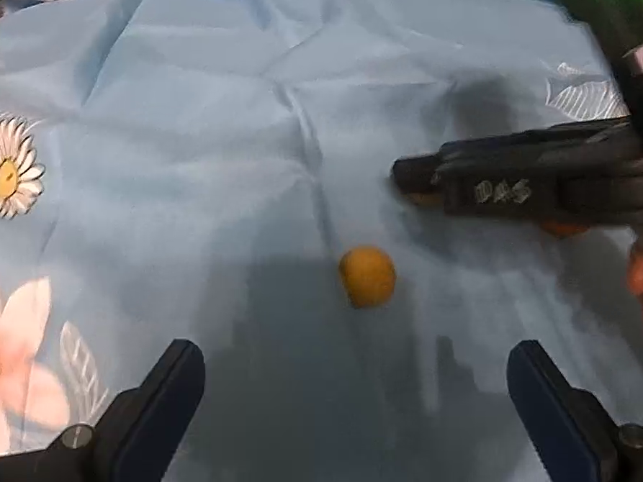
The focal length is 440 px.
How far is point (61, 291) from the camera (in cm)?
15.9
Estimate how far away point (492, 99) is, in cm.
28.1
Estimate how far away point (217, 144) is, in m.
0.201
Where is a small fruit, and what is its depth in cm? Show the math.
Position in the image: (366, 269)
Endpoints: (359, 247), (378, 305)
Span in pixels = √((378 − 359)² + (305 − 247)²) = 61 px
Physical span ≈ 2.6 cm
Depth = focal length × physical span / span in pixels = 440 × 2.6 / 61 = 18.8 cm
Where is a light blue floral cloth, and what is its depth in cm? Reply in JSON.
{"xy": [146, 159], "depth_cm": 19.0}
